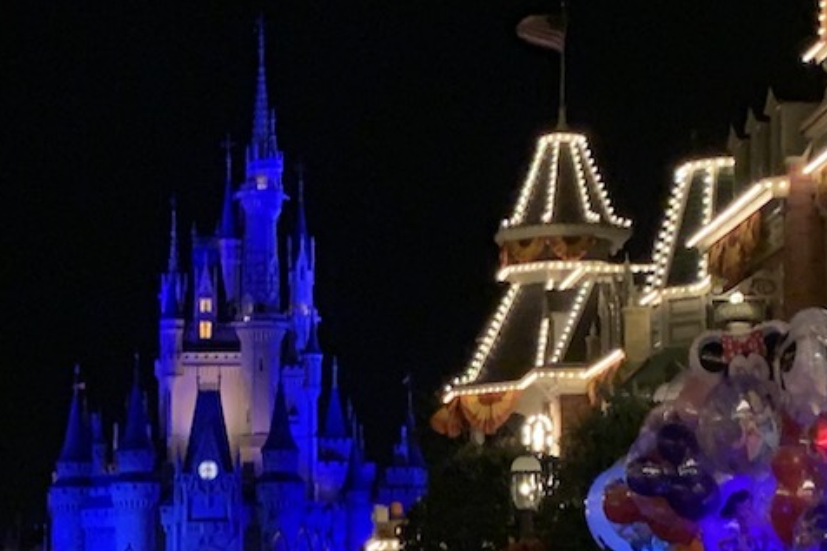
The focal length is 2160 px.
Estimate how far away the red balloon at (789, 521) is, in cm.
1235.2
